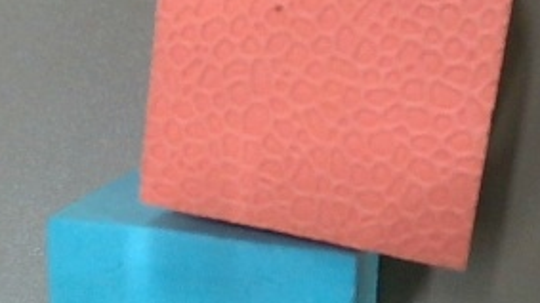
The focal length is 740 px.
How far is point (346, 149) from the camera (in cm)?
13.1
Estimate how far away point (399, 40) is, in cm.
12.6
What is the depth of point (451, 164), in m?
0.127
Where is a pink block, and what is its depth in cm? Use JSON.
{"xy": [331, 35], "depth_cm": 12.9}
